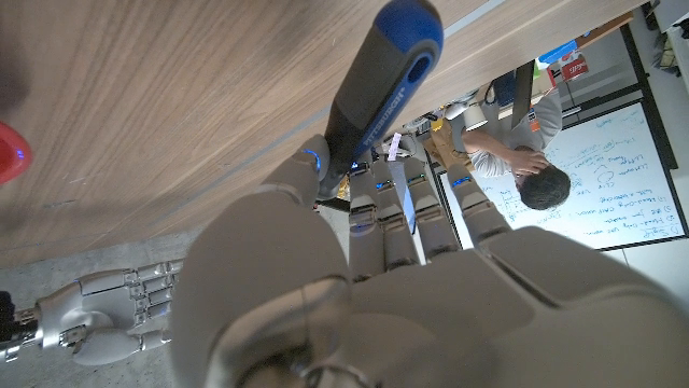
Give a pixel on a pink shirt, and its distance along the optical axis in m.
There isn't a pink shirt in this view.
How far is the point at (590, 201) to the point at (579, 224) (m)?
0.15 meters
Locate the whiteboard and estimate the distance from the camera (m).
(618, 171), 1.46 meters
